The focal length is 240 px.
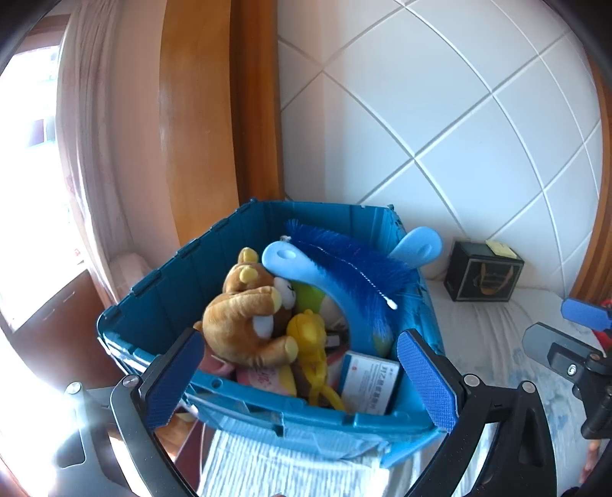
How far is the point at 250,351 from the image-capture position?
0.251 m

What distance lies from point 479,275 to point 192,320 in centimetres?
83.5

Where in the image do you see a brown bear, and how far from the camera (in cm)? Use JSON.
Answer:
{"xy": [244, 317], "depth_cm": 24.5}

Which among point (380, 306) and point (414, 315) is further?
point (380, 306)

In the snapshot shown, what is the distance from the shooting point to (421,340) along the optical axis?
0.093m

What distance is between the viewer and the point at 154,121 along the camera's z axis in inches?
32.25

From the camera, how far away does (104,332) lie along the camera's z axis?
8.57 inches

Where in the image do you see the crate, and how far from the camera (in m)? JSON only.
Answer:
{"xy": [168, 275], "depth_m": 0.348}

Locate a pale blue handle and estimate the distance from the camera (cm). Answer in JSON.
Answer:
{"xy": [417, 246], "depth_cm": 31.0}

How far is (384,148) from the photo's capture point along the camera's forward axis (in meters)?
0.672

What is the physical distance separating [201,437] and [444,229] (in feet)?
3.118

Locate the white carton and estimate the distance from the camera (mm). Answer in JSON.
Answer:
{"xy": [370, 384], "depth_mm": 257}

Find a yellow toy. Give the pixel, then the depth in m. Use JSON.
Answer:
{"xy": [310, 336], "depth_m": 0.274}

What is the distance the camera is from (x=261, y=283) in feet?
1.030

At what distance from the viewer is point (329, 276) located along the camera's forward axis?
321 mm

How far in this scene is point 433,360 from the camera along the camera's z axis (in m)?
0.077

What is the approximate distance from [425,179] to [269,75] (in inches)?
23.59

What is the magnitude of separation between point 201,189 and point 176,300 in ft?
1.600

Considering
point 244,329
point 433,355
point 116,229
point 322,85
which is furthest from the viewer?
point 116,229

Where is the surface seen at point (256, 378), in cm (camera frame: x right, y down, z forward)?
(-5.8, 15.1, 27.1)

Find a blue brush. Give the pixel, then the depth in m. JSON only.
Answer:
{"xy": [348, 263], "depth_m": 0.326}

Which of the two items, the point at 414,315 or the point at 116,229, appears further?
the point at 116,229

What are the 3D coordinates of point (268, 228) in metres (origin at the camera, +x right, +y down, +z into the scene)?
(-0.103, -0.101, 0.725)
